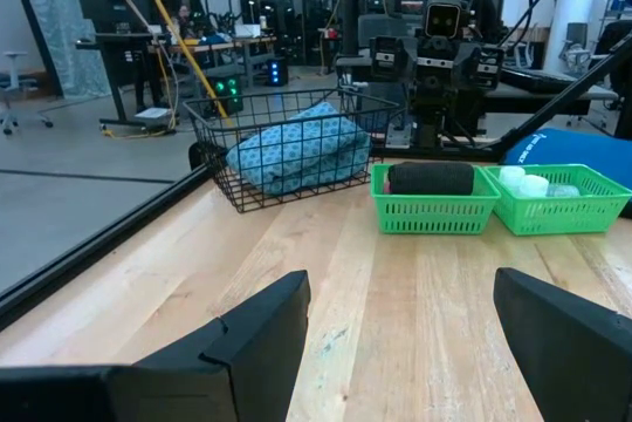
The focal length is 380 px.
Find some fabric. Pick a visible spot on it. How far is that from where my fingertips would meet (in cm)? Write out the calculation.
Where the fingertips would meet: pixel (403, 281), depth ≈ 11.0 cm
Fabric: pixel (307, 154), depth ≈ 57.9 cm
Forward = object depth - fingertip depth = 57.9 - 11.0 = 46.9 cm
Right of the fingertips ≈ -10.3 cm
Down from the fingertips ≈ -11.2 cm
Total distance = √(forward² + right² + down²) = √(46.9² + (-10.3)² + (-11.2)²) = 49.3 cm
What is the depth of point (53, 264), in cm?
38.4
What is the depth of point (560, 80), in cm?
108.7
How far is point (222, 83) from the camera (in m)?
5.122
